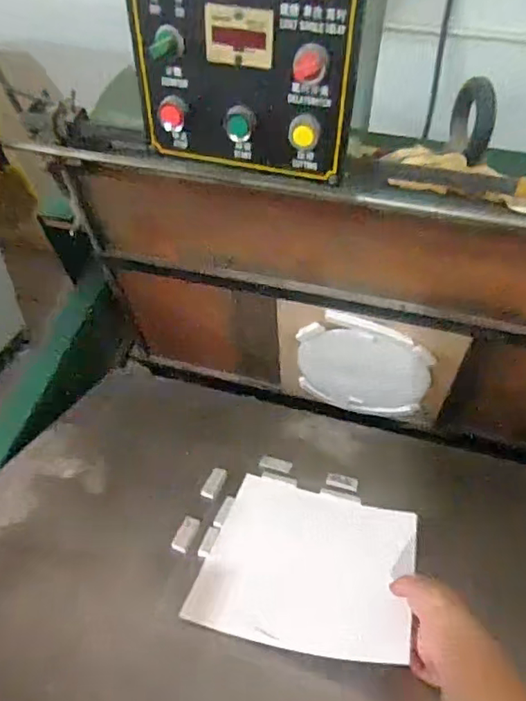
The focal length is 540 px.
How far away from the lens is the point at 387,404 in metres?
1.059

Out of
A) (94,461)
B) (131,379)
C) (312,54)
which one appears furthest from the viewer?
(131,379)

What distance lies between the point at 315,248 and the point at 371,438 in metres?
0.343

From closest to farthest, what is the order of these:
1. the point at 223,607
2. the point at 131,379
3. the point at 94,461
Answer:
1. the point at 223,607
2. the point at 94,461
3. the point at 131,379

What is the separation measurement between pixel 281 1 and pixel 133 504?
64.2 centimetres

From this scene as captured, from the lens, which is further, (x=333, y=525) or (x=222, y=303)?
(x=222, y=303)

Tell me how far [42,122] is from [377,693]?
2.716 feet

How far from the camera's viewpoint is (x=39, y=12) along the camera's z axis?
2.045 metres

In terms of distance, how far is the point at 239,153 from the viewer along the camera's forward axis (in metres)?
0.498

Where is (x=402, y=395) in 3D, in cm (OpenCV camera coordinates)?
(26.8, 8.6, 103.3)

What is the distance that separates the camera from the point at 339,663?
0.571 m

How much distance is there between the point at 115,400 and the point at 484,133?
28.96 inches

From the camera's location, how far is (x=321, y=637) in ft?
1.958

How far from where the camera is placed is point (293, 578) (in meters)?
0.671

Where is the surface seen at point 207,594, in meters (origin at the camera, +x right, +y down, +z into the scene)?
(-0.067, 0.294, 0.649)

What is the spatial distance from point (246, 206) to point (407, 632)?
621mm

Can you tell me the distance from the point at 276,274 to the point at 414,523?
0.430 metres

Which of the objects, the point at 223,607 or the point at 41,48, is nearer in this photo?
the point at 223,607

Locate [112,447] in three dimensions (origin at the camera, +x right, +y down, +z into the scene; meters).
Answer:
(-0.245, 0.158, 0.876)

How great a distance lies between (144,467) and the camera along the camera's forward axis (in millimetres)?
832

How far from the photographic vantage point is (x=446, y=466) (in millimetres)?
864

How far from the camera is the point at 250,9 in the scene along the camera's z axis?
1.359ft

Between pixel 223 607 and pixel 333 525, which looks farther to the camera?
pixel 333 525
